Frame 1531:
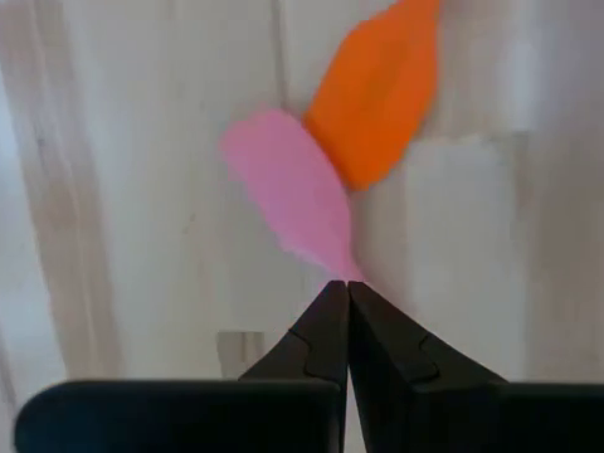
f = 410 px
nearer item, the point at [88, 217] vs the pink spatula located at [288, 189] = the pink spatula located at [288, 189]
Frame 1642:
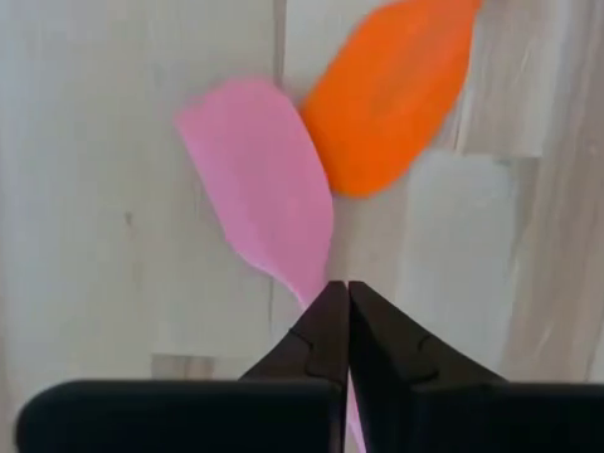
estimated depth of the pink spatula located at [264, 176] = 4.9 inches
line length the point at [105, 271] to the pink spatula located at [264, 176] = 2.6 inches
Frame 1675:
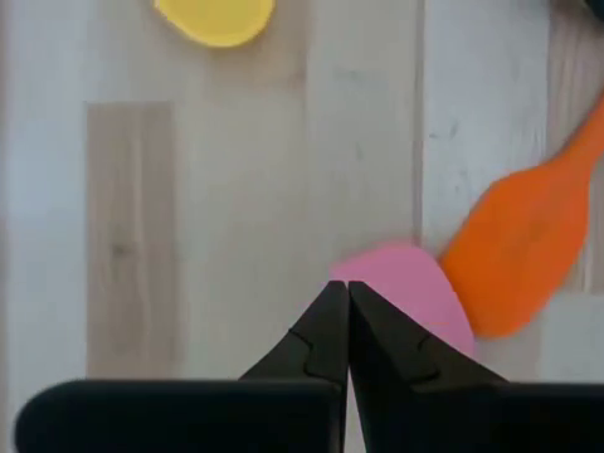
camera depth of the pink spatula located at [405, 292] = 5.7 inches
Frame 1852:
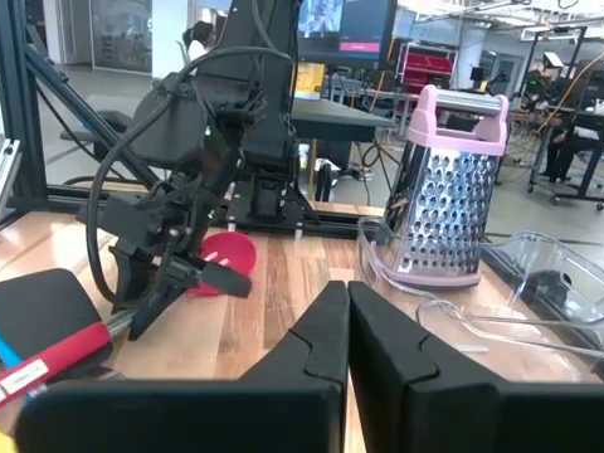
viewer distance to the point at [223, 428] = 1.4 inches
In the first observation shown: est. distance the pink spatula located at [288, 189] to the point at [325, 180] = 0.6 inches
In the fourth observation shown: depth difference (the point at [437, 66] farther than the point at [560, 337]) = 148.6 inches
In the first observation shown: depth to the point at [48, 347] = 8.4 inches
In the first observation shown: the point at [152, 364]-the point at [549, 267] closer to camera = the point at [549, 267]
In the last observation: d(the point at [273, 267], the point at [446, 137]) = 11.0 inches
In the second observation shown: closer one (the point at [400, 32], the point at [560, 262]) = the point at [400, 32]
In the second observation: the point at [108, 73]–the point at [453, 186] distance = 4.5 inches
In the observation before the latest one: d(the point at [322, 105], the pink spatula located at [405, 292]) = 3.0 inches
